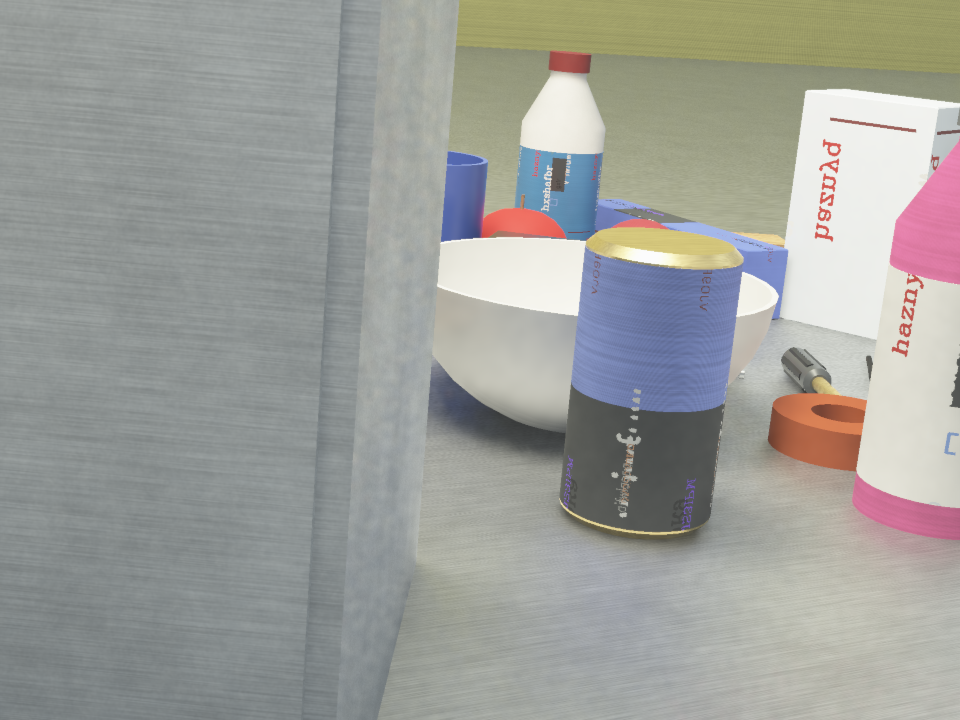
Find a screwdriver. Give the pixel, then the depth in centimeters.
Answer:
(807, 372), 85.7 centimeters

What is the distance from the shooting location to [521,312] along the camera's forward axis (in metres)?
0.690

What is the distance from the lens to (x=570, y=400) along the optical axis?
633mm

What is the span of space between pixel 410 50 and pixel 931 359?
0.352 meters

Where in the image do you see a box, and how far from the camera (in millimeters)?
(855, 200), 1008 millimeters

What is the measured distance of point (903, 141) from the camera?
3.218ft

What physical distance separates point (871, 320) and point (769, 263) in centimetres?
8.0

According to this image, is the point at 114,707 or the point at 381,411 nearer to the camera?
the point at 114,707

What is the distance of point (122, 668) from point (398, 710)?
0.480ft

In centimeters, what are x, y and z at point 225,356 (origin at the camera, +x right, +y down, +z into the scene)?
(-5.4, -0.1, 31.5)

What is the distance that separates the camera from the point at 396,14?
1.072 feet

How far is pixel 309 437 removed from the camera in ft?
1.044

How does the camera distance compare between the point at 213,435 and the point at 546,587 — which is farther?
the point at 546,587

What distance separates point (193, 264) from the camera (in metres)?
0.310

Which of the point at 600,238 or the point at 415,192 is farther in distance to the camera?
the point at 600,238

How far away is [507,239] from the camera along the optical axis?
0.858 m

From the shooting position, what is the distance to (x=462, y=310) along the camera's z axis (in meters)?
0.708

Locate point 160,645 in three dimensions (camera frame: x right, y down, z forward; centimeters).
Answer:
(-7.2, 6.4, 33.3)

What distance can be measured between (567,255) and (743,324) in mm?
177
